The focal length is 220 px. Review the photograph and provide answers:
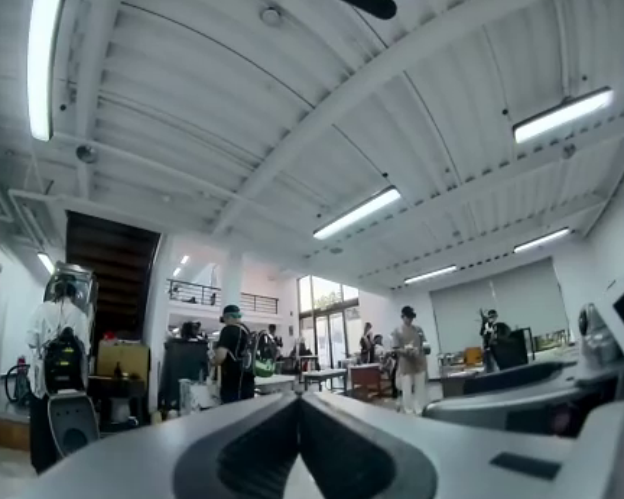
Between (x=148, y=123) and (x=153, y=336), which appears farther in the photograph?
(x=153, y=336)

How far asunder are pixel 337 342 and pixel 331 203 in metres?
3.051

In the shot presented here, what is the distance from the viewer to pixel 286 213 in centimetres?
282.6

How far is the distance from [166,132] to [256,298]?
11.746 feet

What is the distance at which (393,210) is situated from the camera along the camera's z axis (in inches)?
114.34

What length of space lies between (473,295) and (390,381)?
2.663 metres

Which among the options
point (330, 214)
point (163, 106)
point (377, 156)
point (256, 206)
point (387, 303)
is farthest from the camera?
point (387, 303)

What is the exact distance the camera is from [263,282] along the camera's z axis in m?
4.646

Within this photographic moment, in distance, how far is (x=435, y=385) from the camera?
4.075m

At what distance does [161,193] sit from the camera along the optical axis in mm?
2191

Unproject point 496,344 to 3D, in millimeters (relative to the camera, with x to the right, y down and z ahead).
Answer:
(1905, 896, 1708)

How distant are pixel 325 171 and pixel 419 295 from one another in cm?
400.6

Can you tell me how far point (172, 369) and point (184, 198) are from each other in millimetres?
1998

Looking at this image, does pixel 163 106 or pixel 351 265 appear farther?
pixel 351 265

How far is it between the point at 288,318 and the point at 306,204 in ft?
9.577

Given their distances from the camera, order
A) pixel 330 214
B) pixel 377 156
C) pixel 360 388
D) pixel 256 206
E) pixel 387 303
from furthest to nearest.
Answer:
pixel 387 303, pixel 360 388, pixel 330 214, pixel 256 206, pixel 377 156

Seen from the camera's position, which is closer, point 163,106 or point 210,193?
point 163,106

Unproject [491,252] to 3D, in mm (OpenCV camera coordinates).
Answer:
(3680, -62, 3791)

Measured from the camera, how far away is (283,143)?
1.839 meters

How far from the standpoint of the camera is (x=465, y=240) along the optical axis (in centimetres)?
376.1

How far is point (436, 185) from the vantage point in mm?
2470

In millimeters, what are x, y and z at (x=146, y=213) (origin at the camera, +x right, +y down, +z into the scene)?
(-1945, -492, 2213)

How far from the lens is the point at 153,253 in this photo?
2.764 metres
